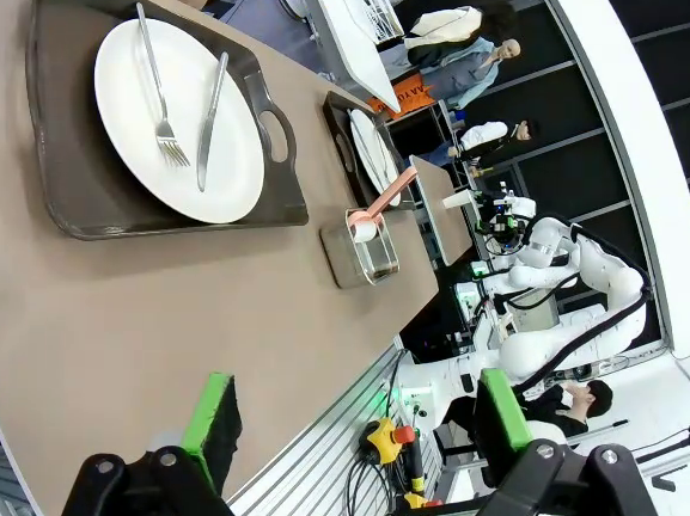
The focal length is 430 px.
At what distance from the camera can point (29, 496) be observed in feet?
0.633

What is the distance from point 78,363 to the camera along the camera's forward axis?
0.267m

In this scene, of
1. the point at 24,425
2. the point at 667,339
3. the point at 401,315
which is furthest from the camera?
the point at 667,339

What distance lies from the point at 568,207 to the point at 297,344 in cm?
430.4

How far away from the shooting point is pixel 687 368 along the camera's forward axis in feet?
11.398

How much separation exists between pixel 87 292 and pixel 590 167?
4577 millimetres

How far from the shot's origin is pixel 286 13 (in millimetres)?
3500

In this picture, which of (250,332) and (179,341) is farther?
(250,332)

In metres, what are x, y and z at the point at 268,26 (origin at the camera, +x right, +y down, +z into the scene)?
(-0.607, -1.820, 3.057)

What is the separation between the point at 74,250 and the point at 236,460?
0.238 m

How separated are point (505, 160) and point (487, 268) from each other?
69.36 inches

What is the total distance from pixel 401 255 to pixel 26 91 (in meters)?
0.859

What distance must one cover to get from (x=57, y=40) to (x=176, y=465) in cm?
40.9

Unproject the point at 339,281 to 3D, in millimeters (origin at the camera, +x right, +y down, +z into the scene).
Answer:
(-9, 36, 671)

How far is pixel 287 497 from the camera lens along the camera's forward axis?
0.612 meters

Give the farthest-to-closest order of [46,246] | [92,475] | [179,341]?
[179,341] > [46,246] > [92,475]

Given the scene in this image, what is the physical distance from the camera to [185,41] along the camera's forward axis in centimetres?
45.7

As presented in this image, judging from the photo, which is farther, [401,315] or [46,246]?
[401,315]

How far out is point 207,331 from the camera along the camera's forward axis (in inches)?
15.74

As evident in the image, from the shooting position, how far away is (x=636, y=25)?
3.207m

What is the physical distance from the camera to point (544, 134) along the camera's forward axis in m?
3.960

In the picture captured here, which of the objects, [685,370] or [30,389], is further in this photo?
[685,370]

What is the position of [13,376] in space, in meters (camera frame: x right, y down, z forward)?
(-0.216, 0.077, 0.217)
